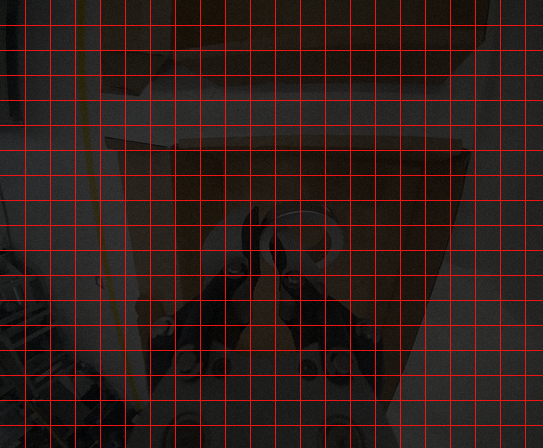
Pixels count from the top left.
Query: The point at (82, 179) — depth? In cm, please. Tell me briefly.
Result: Approximately 160 cm.
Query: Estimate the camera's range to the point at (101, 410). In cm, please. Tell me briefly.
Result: 245 cm from the camera.
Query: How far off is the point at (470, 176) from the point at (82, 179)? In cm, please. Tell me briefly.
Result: About 223 cm.
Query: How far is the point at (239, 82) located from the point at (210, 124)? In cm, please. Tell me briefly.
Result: About 6 cm, straight-line.
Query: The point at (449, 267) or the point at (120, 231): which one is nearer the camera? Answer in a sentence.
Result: The point at (449, 267) is in front.
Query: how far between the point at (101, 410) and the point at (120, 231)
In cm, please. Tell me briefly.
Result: Approximately 281 cm.
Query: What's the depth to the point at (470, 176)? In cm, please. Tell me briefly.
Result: About 16 cm.
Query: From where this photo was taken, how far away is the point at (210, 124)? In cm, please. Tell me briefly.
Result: Maybe 24 cm.
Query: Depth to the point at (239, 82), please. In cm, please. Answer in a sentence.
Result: That's 20 cm.
